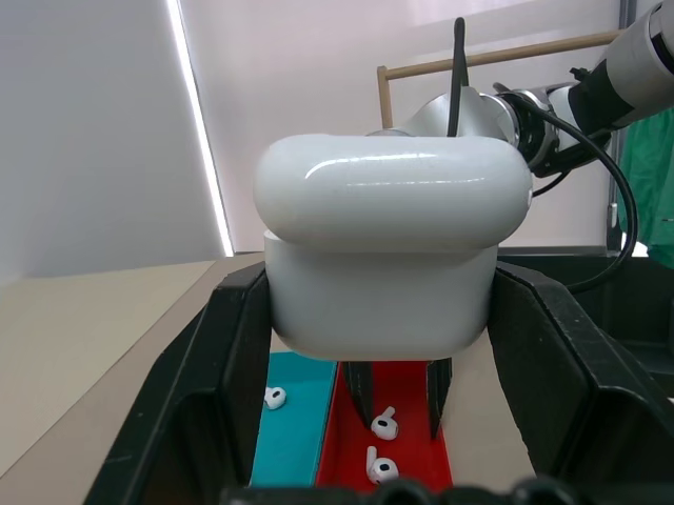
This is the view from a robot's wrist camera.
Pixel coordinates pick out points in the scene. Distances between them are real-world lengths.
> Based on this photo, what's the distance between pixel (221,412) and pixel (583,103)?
0.348 m
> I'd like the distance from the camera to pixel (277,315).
0.093 m
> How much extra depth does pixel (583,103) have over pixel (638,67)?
0.041 m
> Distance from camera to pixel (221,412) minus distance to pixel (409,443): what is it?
-0.215 m
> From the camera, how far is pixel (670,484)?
0.052 m
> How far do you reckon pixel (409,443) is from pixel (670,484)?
0.245 m
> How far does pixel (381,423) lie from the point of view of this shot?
0.293 m
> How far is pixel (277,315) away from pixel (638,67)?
0.306 m
